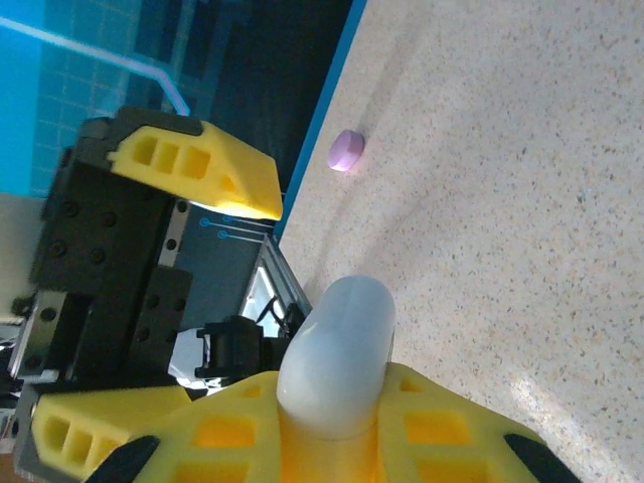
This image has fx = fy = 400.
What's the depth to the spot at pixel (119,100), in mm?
605

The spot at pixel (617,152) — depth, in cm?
24.9

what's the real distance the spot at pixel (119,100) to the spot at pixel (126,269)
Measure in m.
0.545

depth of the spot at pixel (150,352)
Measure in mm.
179

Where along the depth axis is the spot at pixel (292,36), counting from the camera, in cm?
64.7

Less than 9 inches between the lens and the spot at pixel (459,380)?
Nope.

